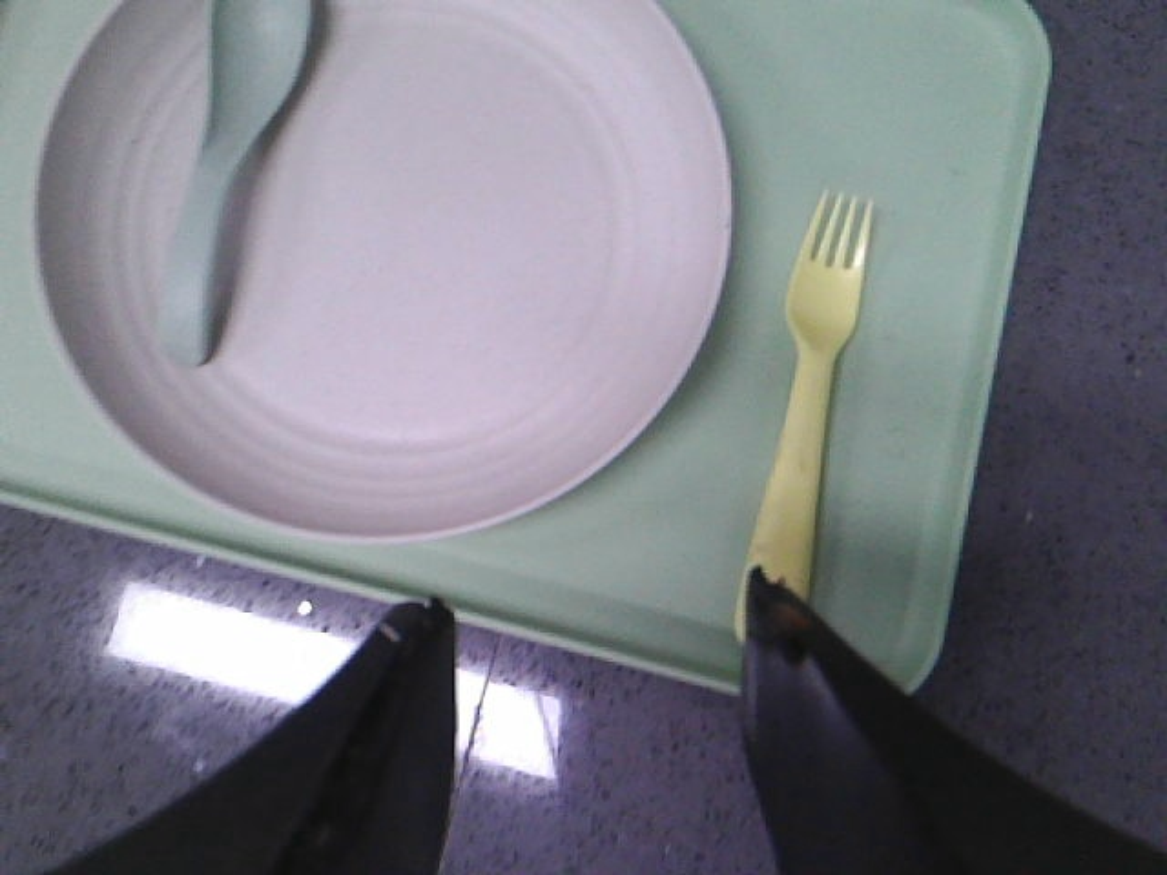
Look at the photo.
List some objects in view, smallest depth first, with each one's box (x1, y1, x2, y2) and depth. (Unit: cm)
- yellow fork: [735, 193, 873, 640], 31.1 cm
- pink plate: [38, 0, 731, 540], 31.8 cm
- green tray: [0, 0, 1050, 689], 32.5 cm
- gray spoon: [157, 0, 312, 366], 32.6 cm

